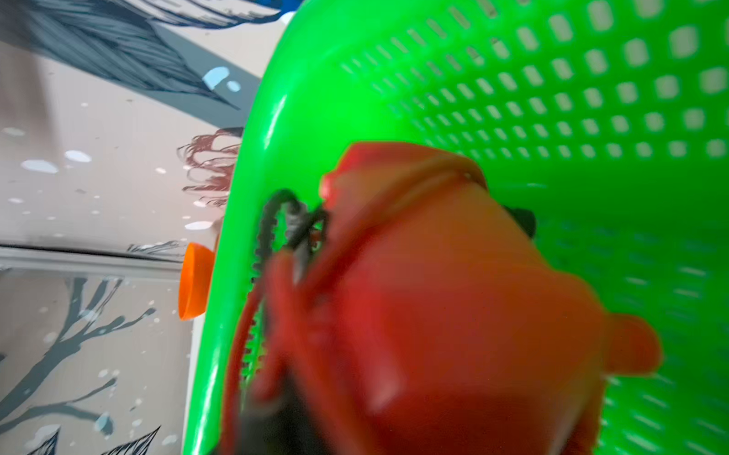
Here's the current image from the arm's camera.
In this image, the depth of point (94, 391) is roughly 602mm.
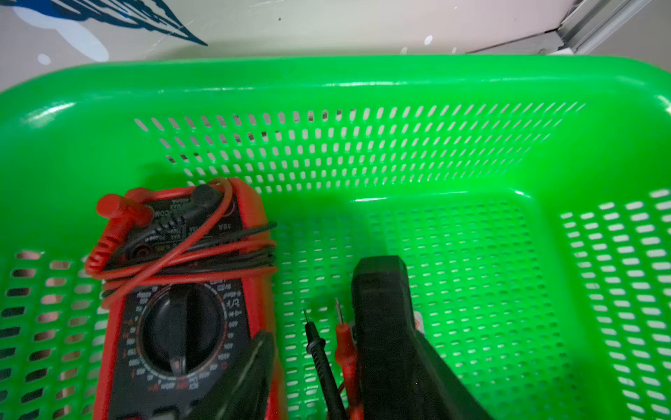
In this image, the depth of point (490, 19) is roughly 260mm.
